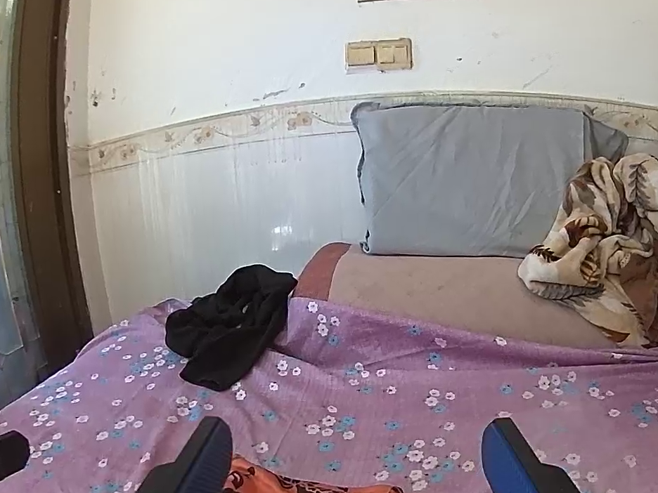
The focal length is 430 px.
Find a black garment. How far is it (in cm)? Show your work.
Pixel: (226, 329)
Edges: (188, 358), (294, 288)
Size in the image = sqrt((294 - 188)^2 + (358 - 288)^2) = 127 px
Real size ≈ 28.7 cm
Depth = focal length * real size / size in the image = 430 * 28.7 / 127 = 97.2 cm
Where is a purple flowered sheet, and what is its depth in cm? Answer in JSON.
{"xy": [358, 398], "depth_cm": 75.9}
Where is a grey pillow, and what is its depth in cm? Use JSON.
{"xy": [452, 179], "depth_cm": 93.7}
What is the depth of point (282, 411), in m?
0.728
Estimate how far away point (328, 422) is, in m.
0.693
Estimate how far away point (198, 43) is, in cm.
106.9
